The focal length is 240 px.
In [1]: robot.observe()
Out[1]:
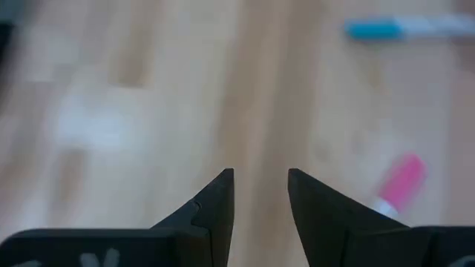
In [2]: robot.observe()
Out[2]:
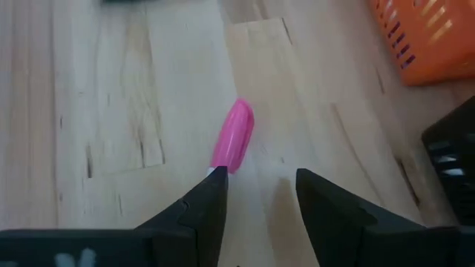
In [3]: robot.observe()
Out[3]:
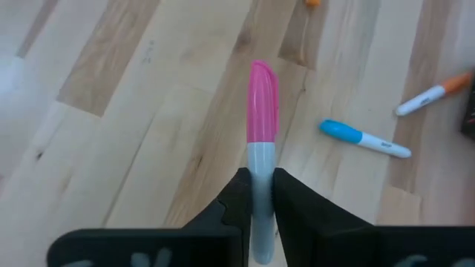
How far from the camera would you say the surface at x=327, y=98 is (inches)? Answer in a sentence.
That's 9.1 in.

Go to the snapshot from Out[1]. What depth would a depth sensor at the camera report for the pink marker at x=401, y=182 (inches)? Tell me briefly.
Maybe 6.6 in.

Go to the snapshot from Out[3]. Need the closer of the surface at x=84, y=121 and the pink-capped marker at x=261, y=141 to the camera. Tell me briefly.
The pink-capped marker at x=261, y=141, it seems.

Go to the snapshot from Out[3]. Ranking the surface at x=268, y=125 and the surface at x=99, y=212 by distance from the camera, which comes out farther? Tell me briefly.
The surface at x=99, y=212, by depth.

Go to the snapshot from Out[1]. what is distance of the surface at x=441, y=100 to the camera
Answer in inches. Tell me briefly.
Roughly 6.8 in.

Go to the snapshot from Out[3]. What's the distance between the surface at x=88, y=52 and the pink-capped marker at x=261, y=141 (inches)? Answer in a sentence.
They're about 8.2 in apart.

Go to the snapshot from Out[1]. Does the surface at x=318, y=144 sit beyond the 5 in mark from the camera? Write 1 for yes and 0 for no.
1

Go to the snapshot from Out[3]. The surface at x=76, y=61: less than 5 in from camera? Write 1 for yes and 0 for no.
0

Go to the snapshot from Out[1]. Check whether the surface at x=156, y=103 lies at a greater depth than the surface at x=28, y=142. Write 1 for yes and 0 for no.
0

